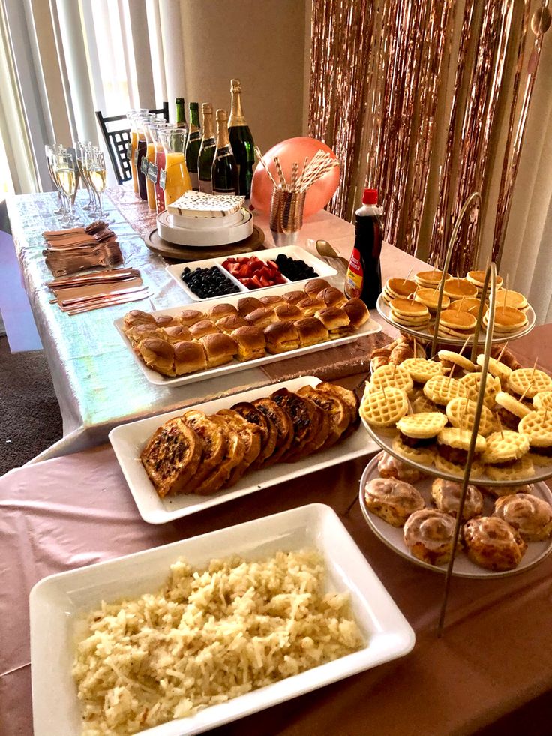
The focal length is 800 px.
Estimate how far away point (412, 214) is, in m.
2.485
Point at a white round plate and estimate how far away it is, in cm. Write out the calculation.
Position in the image: (449, 339)
Opposite edges: (383, 318), (529, 331)
Apparent span = sqrt((529 - 383)^2 + (331 - 318)^2) = 147 px
True span ≈ 19.7 cm
Distance from the camera = focal length * true span / apparent span = 800 * 19.7 / 147 = 107.2 cm
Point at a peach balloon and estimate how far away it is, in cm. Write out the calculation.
Position in the image: (286, 162)
Opposite edges: (253, 180), (339, 168)
Apparent span = sqrt((339 - 253)^2 + (180 - 168)^2) = 87 px
True span ≈ 22.0 cm
Distance from the camera = focal length * true span / apparent span = 800 * 22.0 / 87 = 202.3 cm
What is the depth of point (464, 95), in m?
2.189
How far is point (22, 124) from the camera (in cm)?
291.4
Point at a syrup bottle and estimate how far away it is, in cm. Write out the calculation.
Position in the image: (366, 252)
Opposite edges: (364, 303), (370, 189)
Apparent span = sqrt((370 - 364)^2 + (303 - 189)^2) = 114 px
True span ≈ 21.2 cm
Distance from the camera = focal length * true span / apparent span = 800 * 21.2 / 114 = 148.8 cm
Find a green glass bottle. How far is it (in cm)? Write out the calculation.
Position in the image: (241, 141)
Opposite edges: (234, 79), (247, 196)
Apparent span = sqrt((247 - 234)^2 + (196 - 79)^2) = 118 px
True span ≈ 31.1 cm
Distance from the camera = focal length * true span / apparent span = 800 * 31.1 / 118 = 210.8 cm
